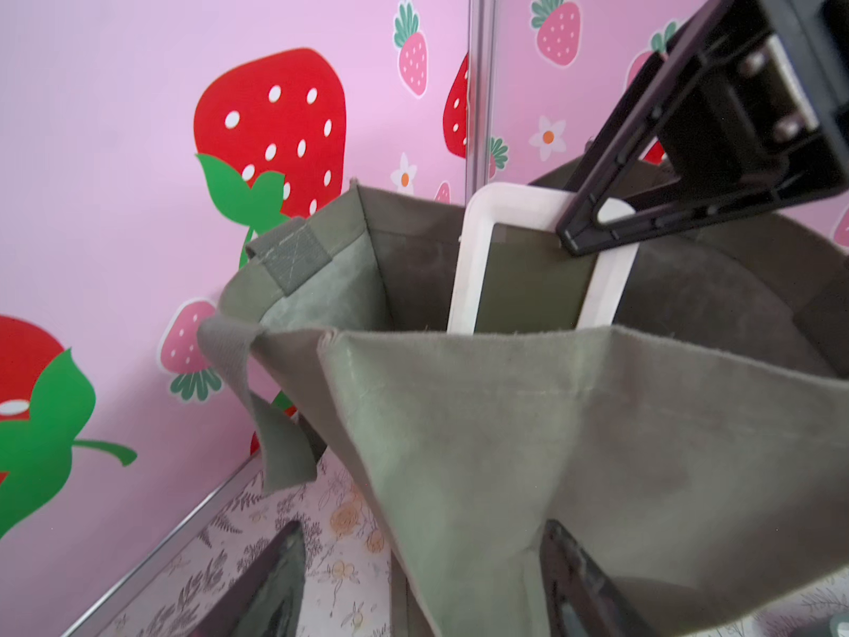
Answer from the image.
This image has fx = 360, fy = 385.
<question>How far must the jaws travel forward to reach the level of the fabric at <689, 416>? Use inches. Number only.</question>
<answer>1.5</answer>
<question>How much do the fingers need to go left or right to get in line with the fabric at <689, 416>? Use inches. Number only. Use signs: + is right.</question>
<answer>3.7</answer>
